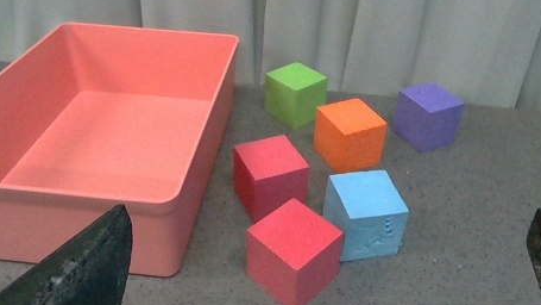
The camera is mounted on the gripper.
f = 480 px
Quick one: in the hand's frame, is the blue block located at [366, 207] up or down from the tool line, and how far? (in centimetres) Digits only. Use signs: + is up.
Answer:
-20.0
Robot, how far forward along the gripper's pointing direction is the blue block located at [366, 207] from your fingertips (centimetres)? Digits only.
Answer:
26.2
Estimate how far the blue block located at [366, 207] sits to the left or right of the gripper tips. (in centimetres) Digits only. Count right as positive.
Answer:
6.8
